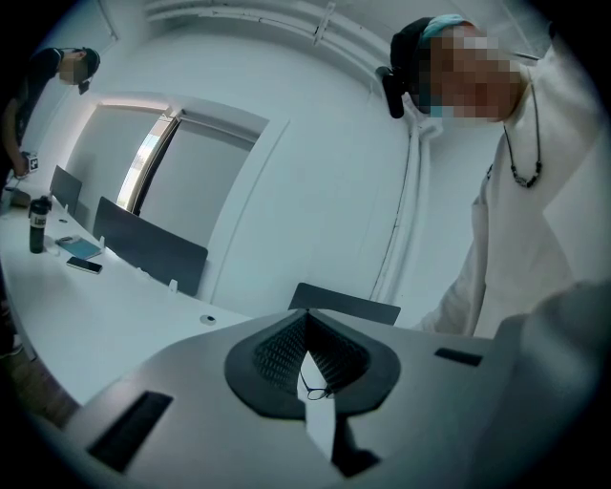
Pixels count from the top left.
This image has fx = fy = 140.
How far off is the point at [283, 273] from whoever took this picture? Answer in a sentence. The estimated depth of the point at [283, 273] from the camera is 76.6 centimeters.
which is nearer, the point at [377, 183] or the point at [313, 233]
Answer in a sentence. Between the point at [377, 183] and the point at [313, 233], the one closer to the camera is the point at [313, 233].
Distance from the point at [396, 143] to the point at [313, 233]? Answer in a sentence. The real-world distance between the point at [313, 233] and the point at [396, 143] is approximately 116.8 centimeters.
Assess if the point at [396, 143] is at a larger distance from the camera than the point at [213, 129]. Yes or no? yes
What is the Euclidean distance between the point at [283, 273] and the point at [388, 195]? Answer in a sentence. The real-world distance between the point at [283, 273] and the point at [388, 195] is approximately 95.0 centimeters.
